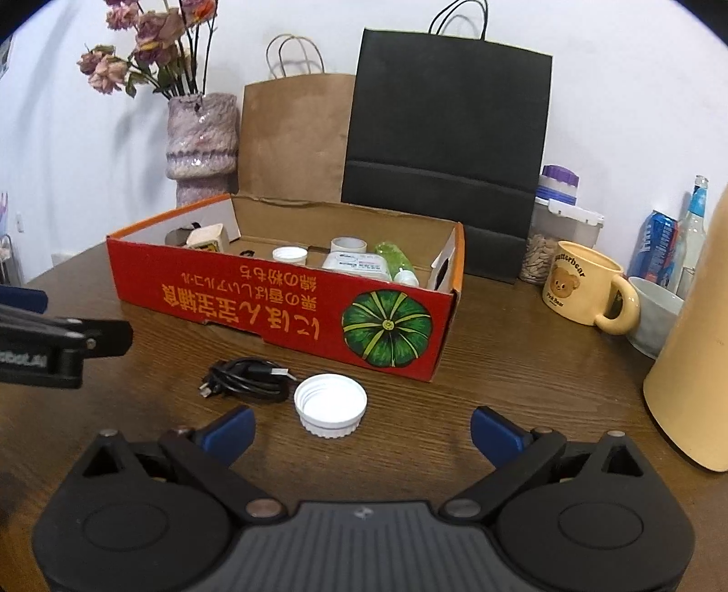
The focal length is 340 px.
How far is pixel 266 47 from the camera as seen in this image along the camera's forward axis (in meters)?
0.437

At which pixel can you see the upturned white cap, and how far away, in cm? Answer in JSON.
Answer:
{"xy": [330, 404], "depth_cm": 19.0}

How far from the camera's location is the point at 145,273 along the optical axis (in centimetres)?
26.1

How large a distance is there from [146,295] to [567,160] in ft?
2.012

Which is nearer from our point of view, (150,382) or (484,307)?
(150,382)

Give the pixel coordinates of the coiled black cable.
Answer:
(248, 376)

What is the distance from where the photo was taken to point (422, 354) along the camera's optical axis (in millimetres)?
225

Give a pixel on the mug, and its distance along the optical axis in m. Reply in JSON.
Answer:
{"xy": [587, 289], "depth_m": 0.332}

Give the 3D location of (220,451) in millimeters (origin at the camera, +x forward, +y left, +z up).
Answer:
(97, 47, -39)

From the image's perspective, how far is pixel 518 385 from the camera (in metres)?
0.245

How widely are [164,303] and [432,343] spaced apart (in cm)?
23.9

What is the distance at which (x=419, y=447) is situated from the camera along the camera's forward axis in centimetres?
18.8

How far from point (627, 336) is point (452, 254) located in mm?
258

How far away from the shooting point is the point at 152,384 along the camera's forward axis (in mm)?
203

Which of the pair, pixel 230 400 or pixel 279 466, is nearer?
pixel 279 466

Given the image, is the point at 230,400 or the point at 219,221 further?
the point at 219,221

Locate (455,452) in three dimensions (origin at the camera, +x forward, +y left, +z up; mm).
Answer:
(186, -53, -73)

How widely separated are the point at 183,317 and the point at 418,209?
317mm

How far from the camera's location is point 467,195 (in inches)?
15.80

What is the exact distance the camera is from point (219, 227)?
1.101 feet

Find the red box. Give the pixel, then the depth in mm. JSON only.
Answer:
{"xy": [282, 310], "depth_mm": 237}
